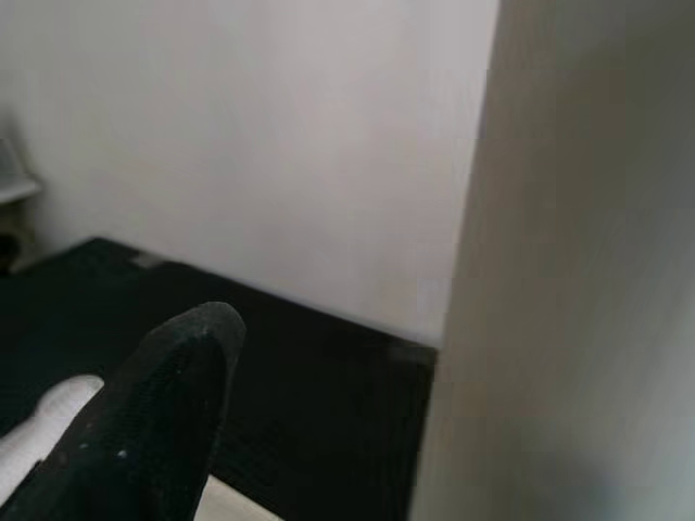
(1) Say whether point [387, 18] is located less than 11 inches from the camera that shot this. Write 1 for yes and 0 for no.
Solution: 0
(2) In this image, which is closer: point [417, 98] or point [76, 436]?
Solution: point [76, 436]
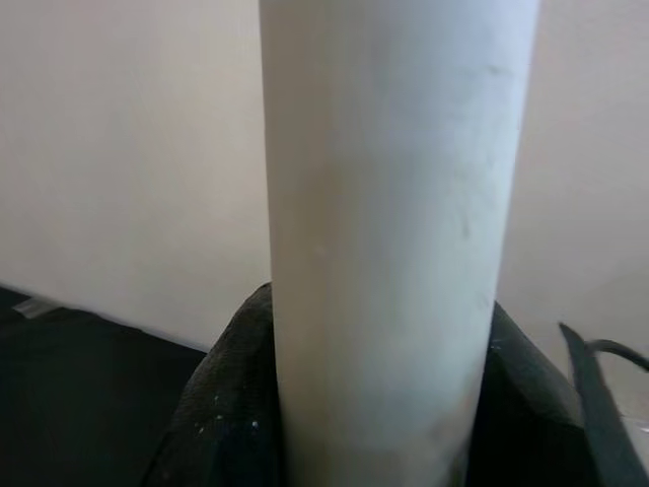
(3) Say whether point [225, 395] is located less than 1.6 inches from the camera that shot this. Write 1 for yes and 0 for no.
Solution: 0
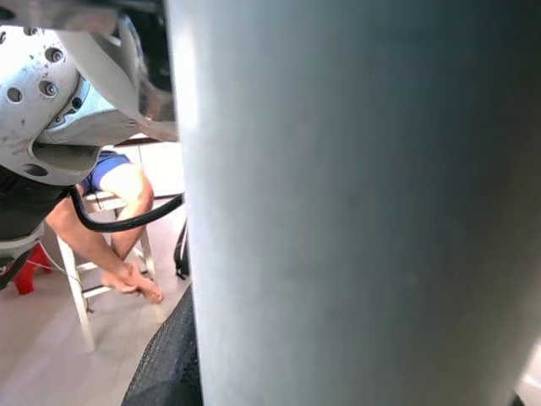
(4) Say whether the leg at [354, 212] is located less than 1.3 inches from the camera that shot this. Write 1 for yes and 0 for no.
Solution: 0
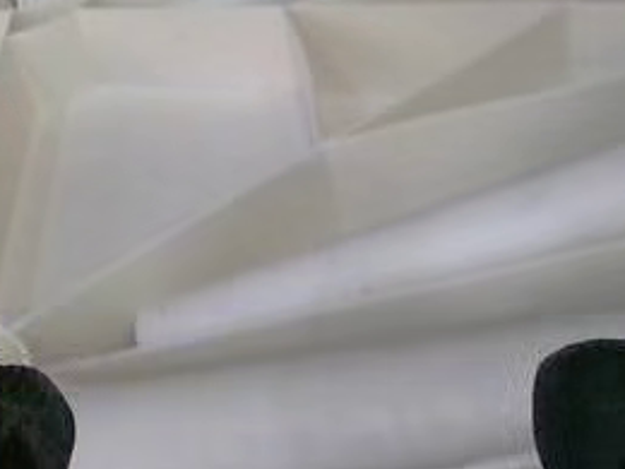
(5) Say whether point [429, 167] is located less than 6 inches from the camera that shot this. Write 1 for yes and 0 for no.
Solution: 0
